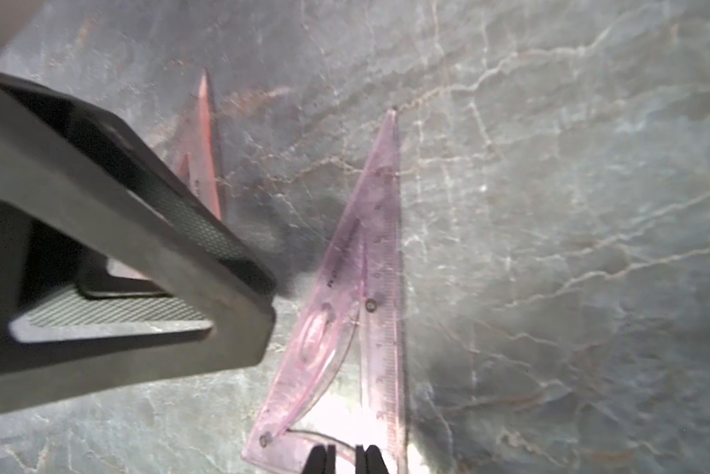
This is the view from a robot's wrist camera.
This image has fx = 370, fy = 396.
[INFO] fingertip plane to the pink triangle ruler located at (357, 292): 4.2 cm
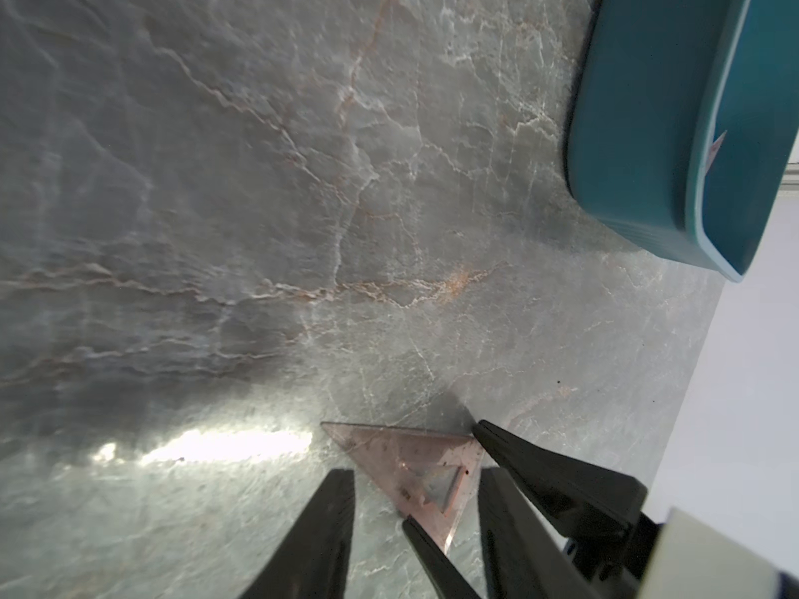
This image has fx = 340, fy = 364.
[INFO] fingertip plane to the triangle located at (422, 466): 5.6 cm
